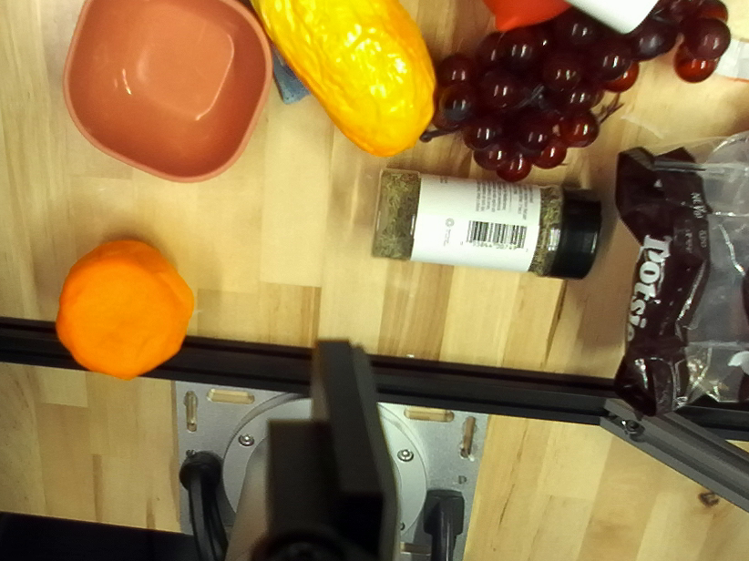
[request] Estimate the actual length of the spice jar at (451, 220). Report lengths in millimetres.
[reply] 106 millimetres
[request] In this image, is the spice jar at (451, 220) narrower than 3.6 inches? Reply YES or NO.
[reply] YES
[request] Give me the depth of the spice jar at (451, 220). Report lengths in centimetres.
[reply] 46.2 centimetres
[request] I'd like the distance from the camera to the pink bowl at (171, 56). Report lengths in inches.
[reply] 18.6 inches
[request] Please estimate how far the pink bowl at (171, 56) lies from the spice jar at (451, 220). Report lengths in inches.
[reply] 6.2 inches
